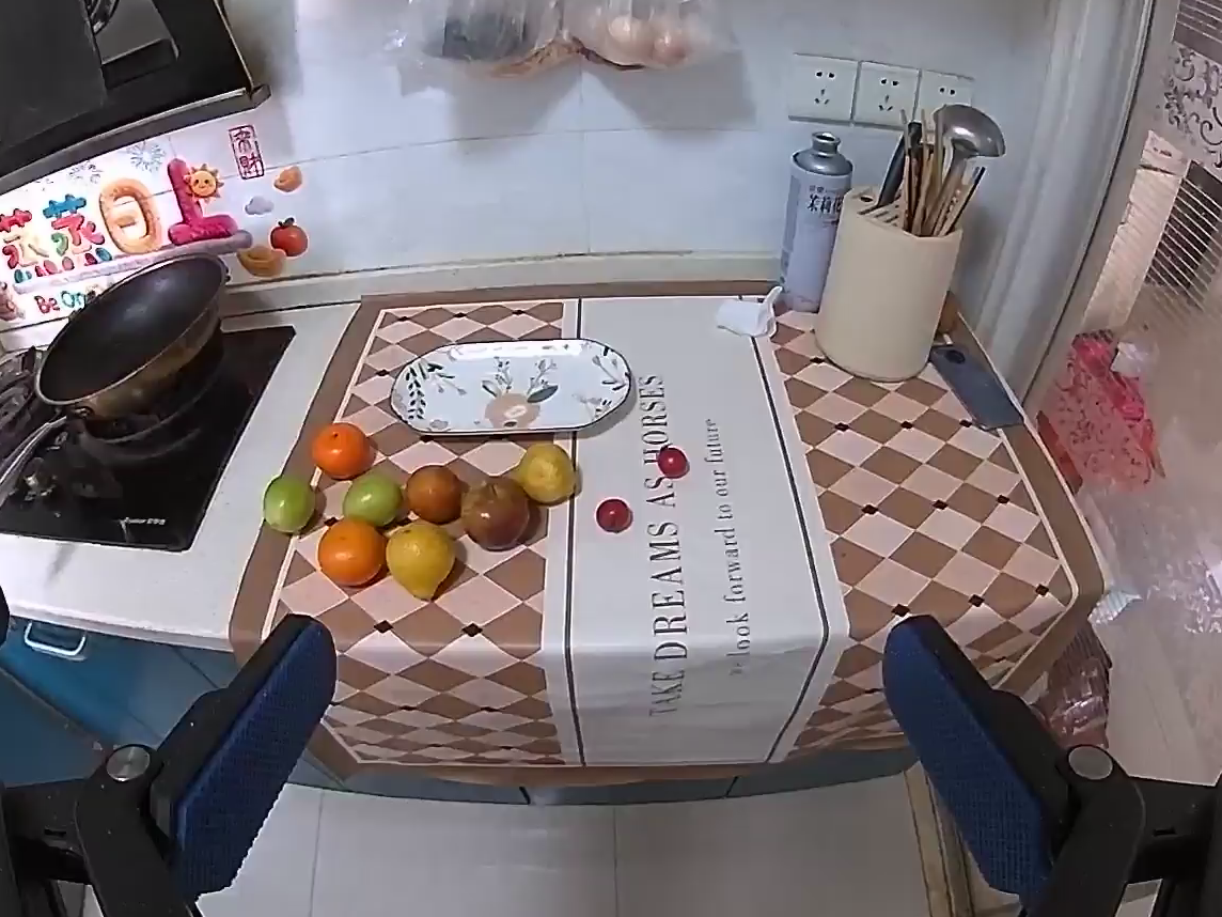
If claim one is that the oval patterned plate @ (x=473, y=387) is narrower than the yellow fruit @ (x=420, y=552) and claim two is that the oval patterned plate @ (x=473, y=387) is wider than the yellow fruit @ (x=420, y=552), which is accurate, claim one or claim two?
claim two
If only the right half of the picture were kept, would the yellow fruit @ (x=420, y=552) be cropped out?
yes
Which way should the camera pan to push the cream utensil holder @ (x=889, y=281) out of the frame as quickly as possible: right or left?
left
